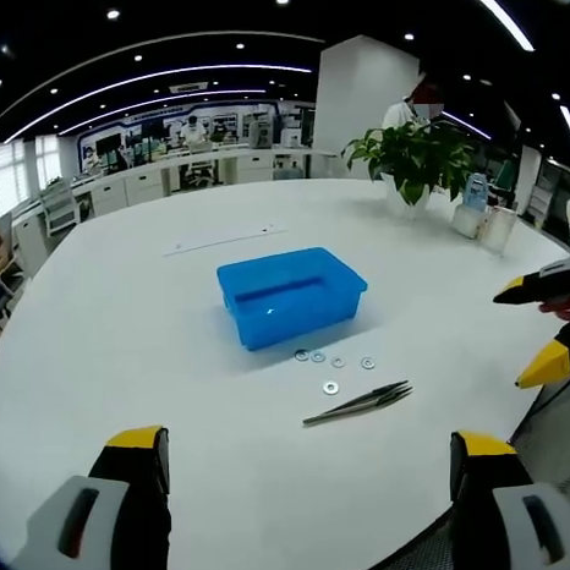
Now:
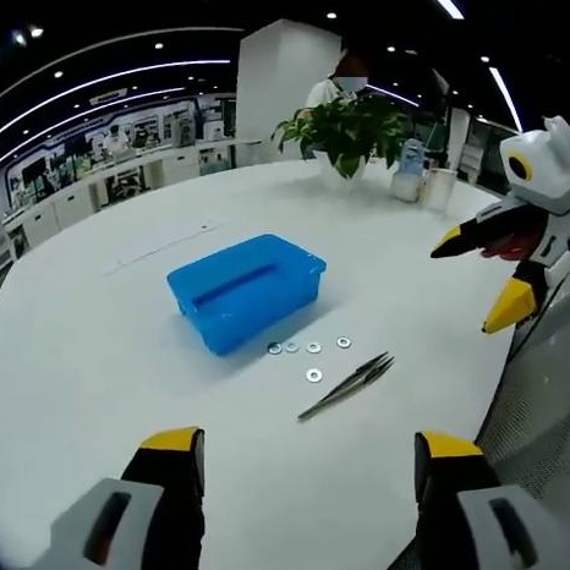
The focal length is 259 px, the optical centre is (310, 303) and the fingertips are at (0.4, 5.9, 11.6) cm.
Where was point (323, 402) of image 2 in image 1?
[331, 413]
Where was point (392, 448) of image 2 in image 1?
[394, 466]
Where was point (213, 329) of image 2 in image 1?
[249, 326]
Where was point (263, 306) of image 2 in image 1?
[299, 313]
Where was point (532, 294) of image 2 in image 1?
[568, 358]
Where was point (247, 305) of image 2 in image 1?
[284, 309]
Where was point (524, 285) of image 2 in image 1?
[562, 348]
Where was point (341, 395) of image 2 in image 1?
[351, 411]
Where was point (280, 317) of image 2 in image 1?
[316, 327]
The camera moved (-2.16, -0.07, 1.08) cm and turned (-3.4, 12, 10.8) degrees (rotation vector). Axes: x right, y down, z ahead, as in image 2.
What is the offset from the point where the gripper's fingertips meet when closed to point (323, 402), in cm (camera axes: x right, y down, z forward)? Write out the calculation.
Same point in image 1: (331, 413)
Lens distortion: too large to triangulate
Depth ≈ 22.9 cm
Right of the camera ≈ 1.2 cm
Down from the camera ≈ 9.2 cm
From the fingertips = (right, down, depth) − fingertips = (1.2, 9.2, 22.9) − (0.4, 5.9, 11.6) = (0.8, 3.3, 11.3) cm
Would the fingertips close on that exact spot? no
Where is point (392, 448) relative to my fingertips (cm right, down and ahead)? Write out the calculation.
Same point in image 1: (394, 466)
Lens distortion: too large to triangulate
Depth ≈ 19.7 cm
Right of the camera ≈ 7.3 cm
Down from the camera ≈ 12.9 cm
From the fingertips = (right, down, depth) − fingertips = (7.3, 12.9, 19.7) − (0.4, 5.9, 11.6) = (6.9, 7.0, 8.1) cm
Would the fingertips close on that exact spot? no
